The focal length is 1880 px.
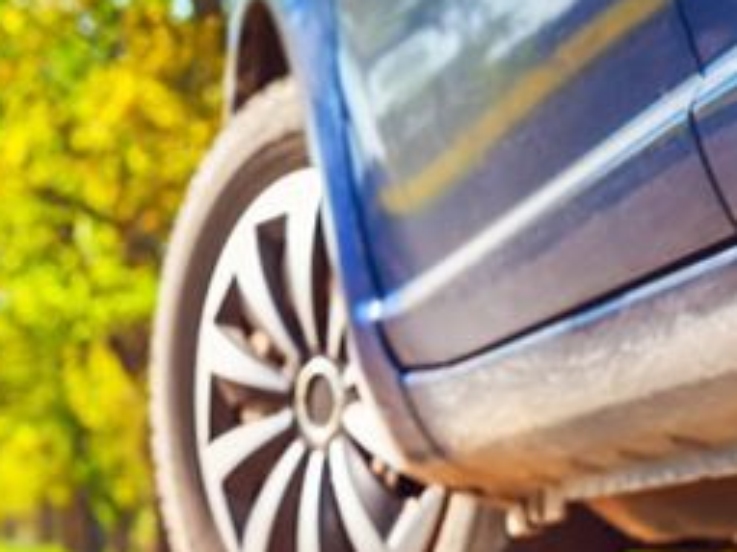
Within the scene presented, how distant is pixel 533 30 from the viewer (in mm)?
2728

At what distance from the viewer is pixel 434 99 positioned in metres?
3.06

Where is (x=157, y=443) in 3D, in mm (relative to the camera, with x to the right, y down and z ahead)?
(-493, 391, 4351)

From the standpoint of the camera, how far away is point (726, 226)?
2412mm

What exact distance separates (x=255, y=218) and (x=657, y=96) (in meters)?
1.69

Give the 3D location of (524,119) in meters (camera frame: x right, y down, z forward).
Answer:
(0.23, -0.23, 2.79)

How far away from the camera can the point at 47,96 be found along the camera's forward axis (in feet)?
56.6

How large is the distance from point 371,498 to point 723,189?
1.56m

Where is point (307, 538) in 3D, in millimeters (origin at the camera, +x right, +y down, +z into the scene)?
(-124, 536, 3812)

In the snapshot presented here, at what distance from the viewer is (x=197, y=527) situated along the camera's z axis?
166 inches

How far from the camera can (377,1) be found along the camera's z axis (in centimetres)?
325

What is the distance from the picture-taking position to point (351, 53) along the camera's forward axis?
3380 millimetres

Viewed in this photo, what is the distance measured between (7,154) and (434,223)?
12.9 m

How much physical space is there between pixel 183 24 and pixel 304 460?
352 inches

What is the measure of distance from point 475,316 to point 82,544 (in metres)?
33.8

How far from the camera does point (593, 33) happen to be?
8.47 ft

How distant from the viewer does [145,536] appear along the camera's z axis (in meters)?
25.0

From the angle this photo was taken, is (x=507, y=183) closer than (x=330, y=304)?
Yes

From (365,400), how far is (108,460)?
2619cm

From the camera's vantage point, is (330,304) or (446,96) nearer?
(446,96)

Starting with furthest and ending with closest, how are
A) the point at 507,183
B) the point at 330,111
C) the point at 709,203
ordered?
1. the point at 330,111
2. the point at 507,183
3. the point at 709,203

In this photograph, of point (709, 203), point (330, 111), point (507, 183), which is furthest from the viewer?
point (330, 111)

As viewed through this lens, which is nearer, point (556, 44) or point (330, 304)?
point (556, 44)
